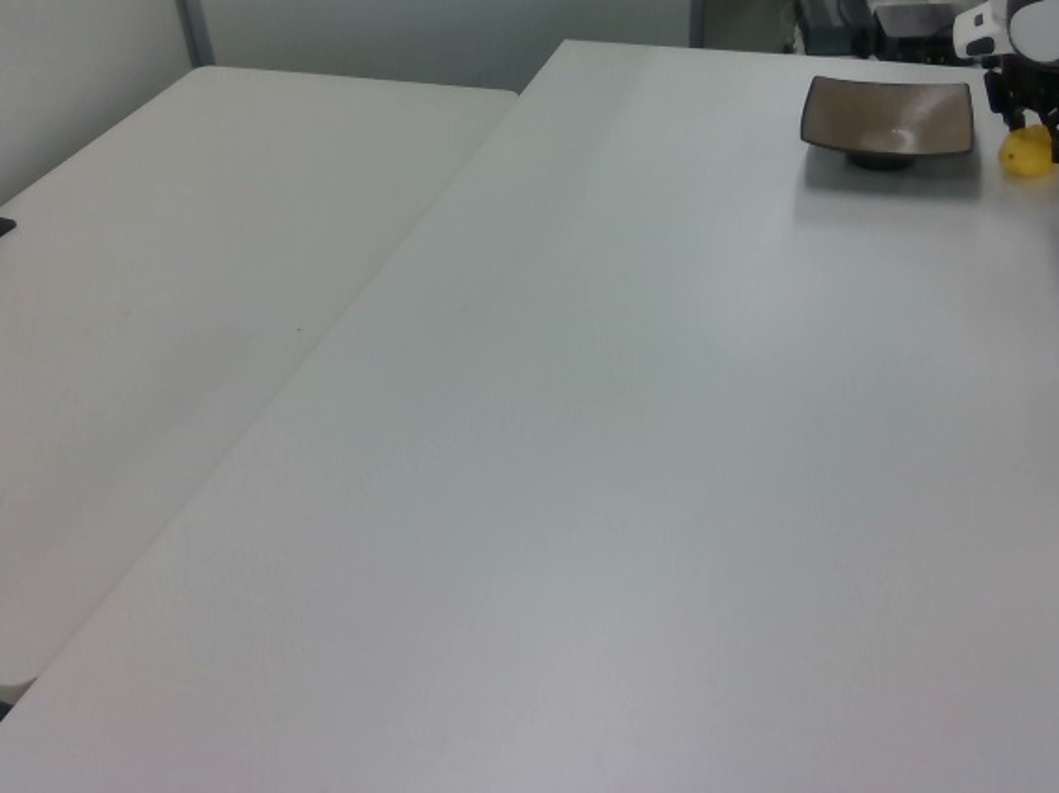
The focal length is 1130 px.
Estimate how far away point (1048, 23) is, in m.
1.16
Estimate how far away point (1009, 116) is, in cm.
144.9
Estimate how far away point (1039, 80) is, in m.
1.34
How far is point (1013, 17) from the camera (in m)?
1.19
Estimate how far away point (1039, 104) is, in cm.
138.0
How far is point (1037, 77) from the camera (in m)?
1.34
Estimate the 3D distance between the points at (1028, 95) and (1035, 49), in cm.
23.3
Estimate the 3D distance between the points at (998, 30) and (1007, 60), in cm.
5.5
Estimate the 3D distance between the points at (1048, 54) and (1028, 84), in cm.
18.5
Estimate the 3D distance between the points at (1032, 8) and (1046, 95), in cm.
24.0
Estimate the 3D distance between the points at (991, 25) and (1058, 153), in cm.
21.1
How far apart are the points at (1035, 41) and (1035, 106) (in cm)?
23.3
